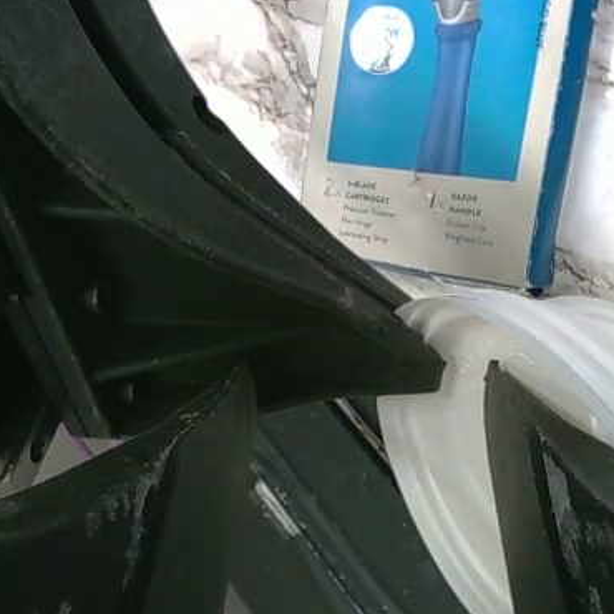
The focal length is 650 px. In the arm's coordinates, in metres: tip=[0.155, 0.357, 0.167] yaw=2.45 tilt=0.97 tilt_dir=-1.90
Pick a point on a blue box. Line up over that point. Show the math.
Blue box: at (462, 5)
Going straight down, the gripper lands at: (383, 386)
Offset right in the picture ≈ -0.022 m (measured in the arm's xy plane; from this camera angle, the point appears right of the landing spot)
Offset up in the picture ≈ 0.141 m
Picture right, in the arm's axes = (cos(yaw), sin(yaw)) = (cos(2.45), sin(2.45)) = (-0.770, 0.638)
Picture up, in the arm's axes = (-sin(yaw), cos(yaw)) = (-0.638, -0.770)
Move = offset right × picture right + offset up × picture up = -0.022 × (-0.770, 0.638) + 0.141 × (-0.638, -0.770) = (-0.073, -0.123) m
Goal = tip + move = (0.155, 0.357) + (-0.073, -0.123) = (0.082, 0.234) m
Distance to move = √((-0.073)² + (-0.123)²) = 0.143 m
Lined up already (within 0.02 m)? 0.143 ≥ 0.02, so no
